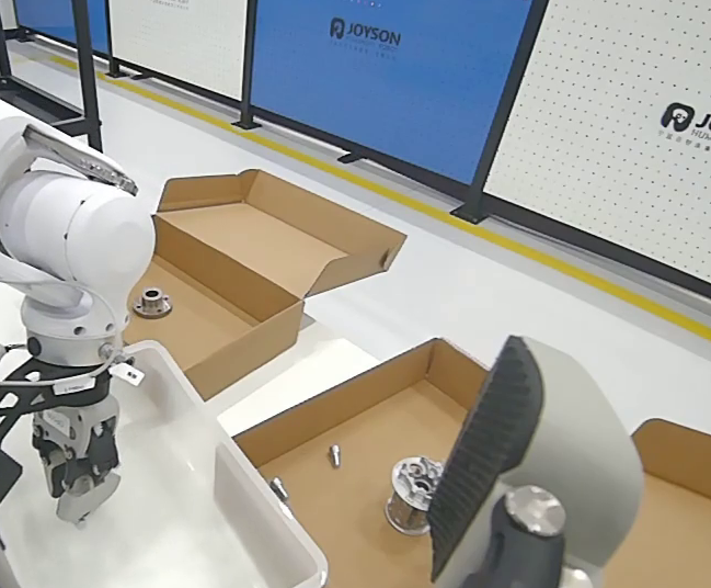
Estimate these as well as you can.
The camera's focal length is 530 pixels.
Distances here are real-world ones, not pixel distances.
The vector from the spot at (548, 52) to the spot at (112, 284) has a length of 196 cm.
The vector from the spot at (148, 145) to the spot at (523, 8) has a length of 162 cm.
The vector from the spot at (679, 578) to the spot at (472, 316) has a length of 131 cm.
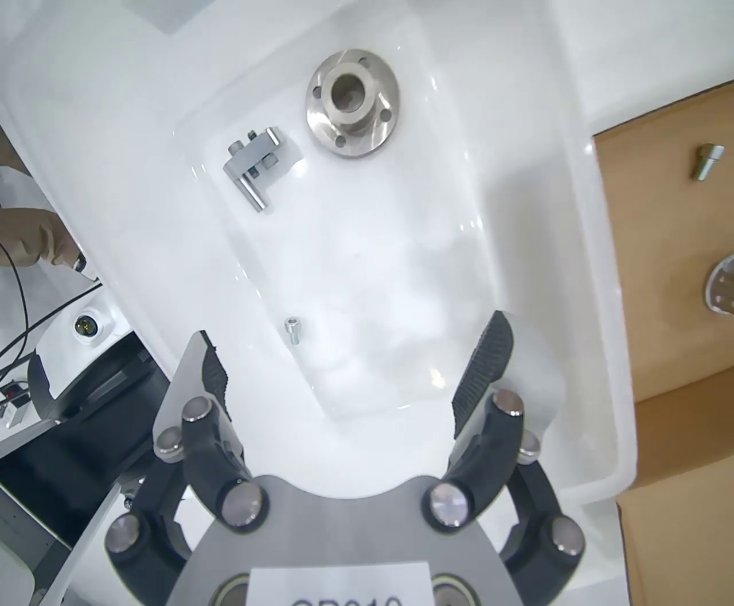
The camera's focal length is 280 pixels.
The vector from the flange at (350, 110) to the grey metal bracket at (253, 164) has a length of 7 cm.
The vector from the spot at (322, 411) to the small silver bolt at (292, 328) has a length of 9 cm.
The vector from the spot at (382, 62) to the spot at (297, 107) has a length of 6 cm.
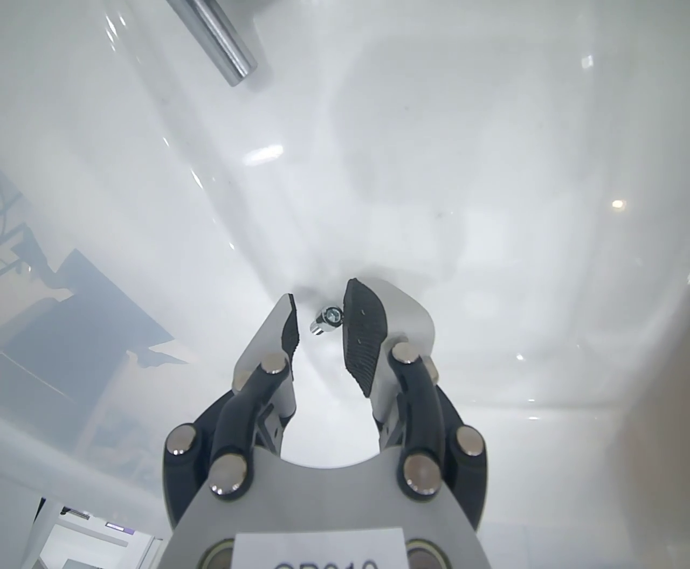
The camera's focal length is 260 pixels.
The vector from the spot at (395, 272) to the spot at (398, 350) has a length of 5 cm.
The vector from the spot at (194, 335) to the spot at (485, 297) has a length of 19 cm.
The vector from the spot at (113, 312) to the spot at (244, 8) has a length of 21 cm.
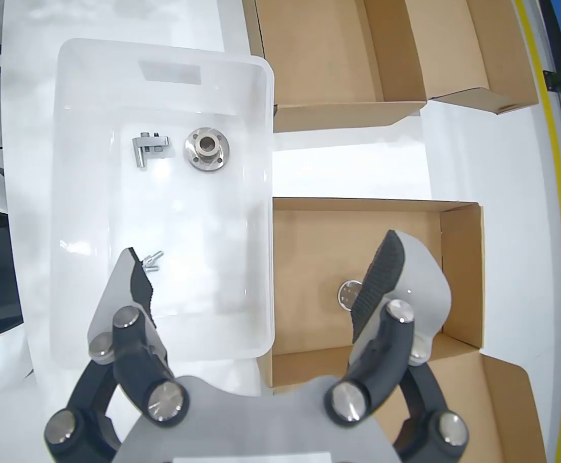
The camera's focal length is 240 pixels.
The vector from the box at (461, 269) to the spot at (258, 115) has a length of 36 cm.
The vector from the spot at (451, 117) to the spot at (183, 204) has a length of 131 cm.
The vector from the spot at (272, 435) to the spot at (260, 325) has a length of 22 cm.
